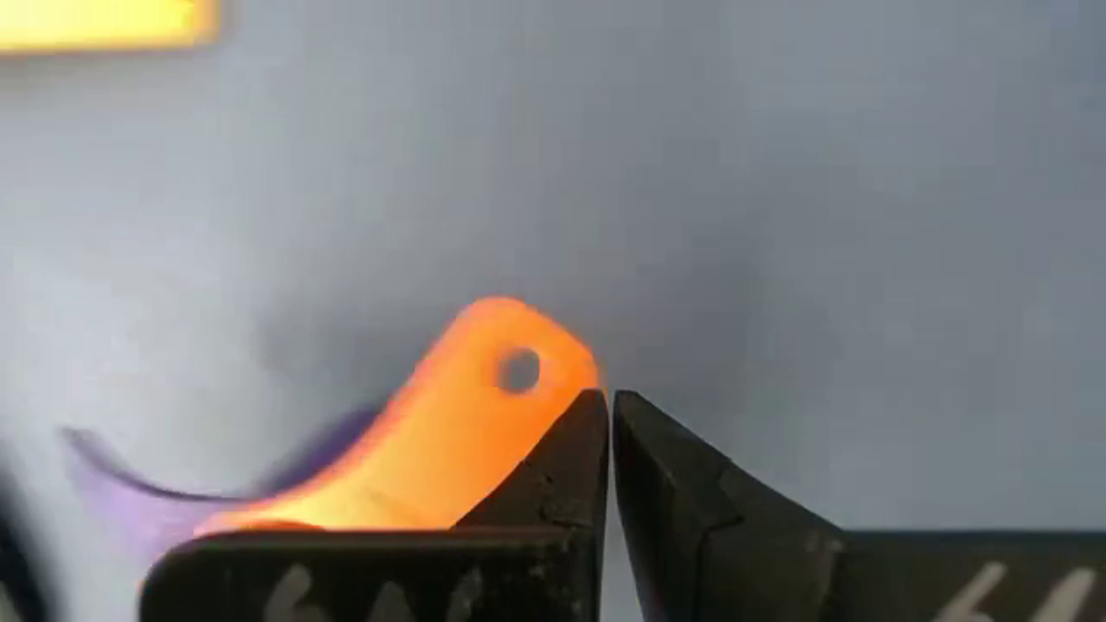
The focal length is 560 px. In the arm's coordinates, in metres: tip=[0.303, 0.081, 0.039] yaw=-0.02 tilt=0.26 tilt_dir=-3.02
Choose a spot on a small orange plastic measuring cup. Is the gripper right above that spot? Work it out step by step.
Small orange plastic measuring cup: at (458, 429)
Spot straight below the gripper: (638, 329)
Error right in the picture ≈ -0.047 m
Error up in the picture ≈ -0.031 m
Picture right, in the arm's axes = (cos(yaw), sin(yaw)) = (cos(-0.02), sin(-0.02)) = (1.000, -0.020)
Picture up, in the arm's axes = (-sin(yaw), cos(yaw)) = (0.020, 1.000)
Move = error right * picture right + error up * picture up = -0.047 * (1.000, -0.020) + (-0.031) * (0.020, 1.000) = (-0.048, -0.030) m
Goal = tip + move = (0.303, 0.081) + (-0.048, -0.030) = (0.255, 0.051) m
Distance to move = sqrt((-0.048)^2 + (-0.030)^2) = 0.057 m
Lined up (within 0.02 m)? 0.057 >= 0.02, so no
